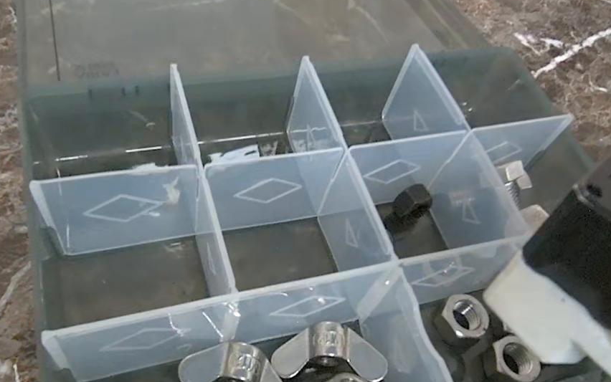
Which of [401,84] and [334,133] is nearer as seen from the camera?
[334,133]

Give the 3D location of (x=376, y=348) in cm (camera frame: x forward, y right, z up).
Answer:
(23.4, 3.5, -7.3)

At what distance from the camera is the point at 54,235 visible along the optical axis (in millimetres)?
220

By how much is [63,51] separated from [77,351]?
0.220 meters

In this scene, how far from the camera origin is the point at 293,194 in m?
0.261

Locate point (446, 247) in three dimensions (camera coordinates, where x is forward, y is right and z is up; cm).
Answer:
(29.8, 8.3, -3.4)

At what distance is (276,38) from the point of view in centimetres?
37.9

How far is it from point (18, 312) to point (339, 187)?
170 millimetres

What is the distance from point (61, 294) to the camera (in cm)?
21.6

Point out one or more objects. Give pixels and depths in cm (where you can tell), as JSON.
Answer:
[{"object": "black nut", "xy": [408, 206], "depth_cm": 28.5}, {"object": "silver screw", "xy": [512, 178]}]

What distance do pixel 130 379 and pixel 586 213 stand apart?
18.8 centimetres

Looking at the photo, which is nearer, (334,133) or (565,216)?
(565,216)

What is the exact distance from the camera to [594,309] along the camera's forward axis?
127 millimetres

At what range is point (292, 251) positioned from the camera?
0.271 metres

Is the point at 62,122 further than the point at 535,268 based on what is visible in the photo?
Yes

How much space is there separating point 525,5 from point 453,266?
329 mm

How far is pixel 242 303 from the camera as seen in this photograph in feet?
0.619

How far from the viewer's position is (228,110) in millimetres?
291
